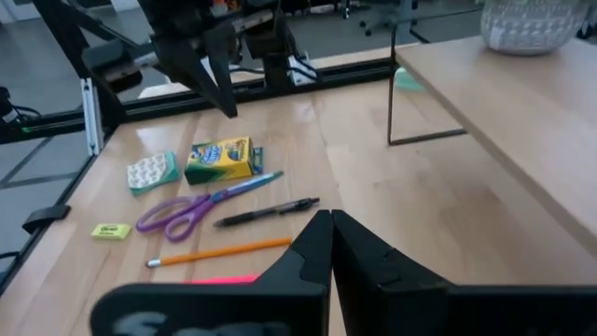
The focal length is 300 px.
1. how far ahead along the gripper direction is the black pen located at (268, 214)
25.1 centimetres.
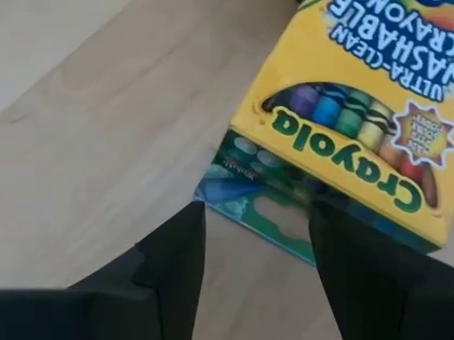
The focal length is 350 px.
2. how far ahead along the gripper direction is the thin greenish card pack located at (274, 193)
0.8 centimetres.
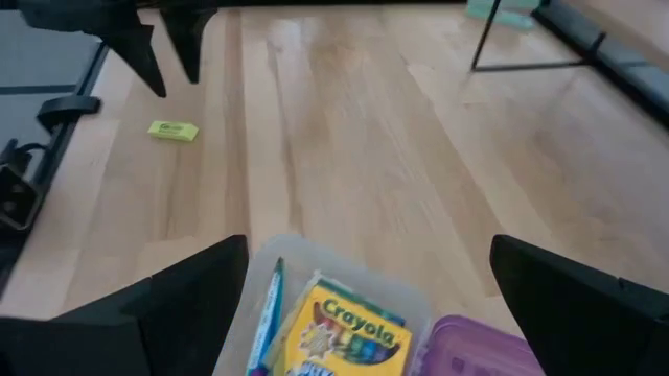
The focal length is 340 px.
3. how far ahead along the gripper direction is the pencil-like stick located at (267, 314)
10.0 centimetres.
